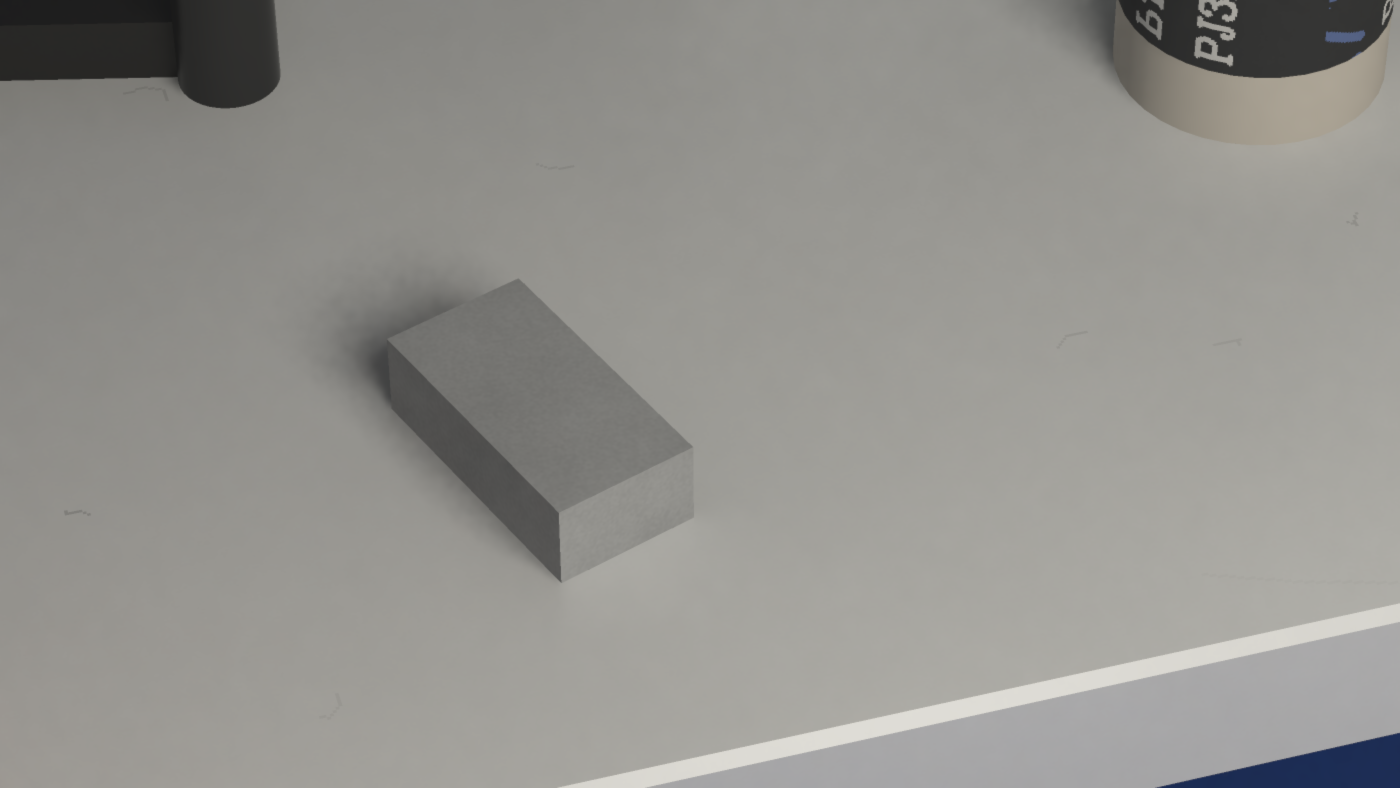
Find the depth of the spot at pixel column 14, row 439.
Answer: 759 mm
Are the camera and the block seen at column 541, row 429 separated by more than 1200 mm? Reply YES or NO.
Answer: NO
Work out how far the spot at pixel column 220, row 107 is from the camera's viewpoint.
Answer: 821 mm
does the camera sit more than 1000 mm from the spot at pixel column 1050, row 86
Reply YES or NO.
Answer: NO
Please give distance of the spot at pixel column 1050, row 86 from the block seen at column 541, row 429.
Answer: 137 mm
